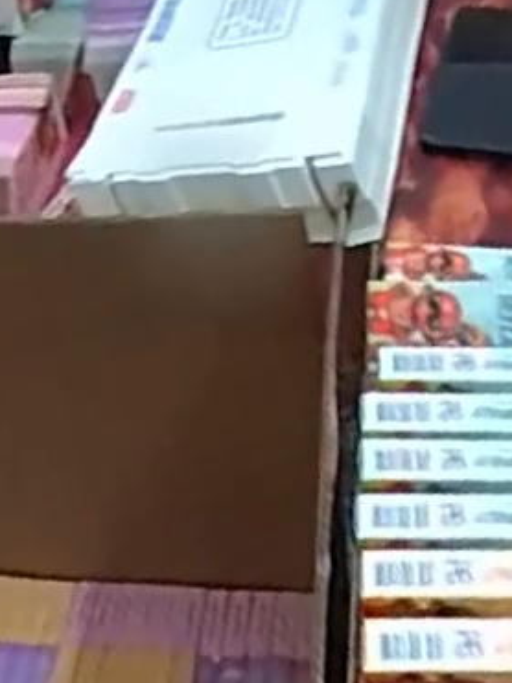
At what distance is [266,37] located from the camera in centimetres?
75.3

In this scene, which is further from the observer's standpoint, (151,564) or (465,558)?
(151,564)

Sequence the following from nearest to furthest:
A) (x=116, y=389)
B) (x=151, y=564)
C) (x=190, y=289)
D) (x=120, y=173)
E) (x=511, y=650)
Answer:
(x=511, y=650) < (x=120, y=173) < (x=190, y=289) < (x=116, y=389) < (x=151, y=564)

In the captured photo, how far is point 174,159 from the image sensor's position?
2.243 feet

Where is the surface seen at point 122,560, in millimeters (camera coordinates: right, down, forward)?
(-129, 212, 1109)

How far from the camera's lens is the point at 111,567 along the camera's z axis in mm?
1116

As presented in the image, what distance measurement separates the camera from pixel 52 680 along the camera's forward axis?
1.061 m

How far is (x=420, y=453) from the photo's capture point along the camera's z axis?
0.483m

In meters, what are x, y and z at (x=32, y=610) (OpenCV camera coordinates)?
(-0.217, 0.260, 1.116)

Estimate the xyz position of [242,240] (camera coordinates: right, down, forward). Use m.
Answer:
(-0.008, -0.064, 0.689)

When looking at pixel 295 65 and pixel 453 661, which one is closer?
pixel 453 661

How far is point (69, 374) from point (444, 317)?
1.483 ft

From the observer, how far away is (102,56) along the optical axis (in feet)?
3.149

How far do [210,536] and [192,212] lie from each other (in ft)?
1.557

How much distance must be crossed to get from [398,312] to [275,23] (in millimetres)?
292

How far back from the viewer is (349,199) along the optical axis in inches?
24.69

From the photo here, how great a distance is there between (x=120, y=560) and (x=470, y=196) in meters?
0.590

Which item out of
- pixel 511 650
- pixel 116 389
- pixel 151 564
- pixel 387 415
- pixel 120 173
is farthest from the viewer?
pixel 151 564

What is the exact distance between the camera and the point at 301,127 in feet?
2.177

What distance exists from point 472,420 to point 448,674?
0.116m

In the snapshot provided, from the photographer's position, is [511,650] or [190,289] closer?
[511,650]

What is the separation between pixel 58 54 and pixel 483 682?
67.6 centimetres

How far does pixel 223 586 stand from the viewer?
1.097 m
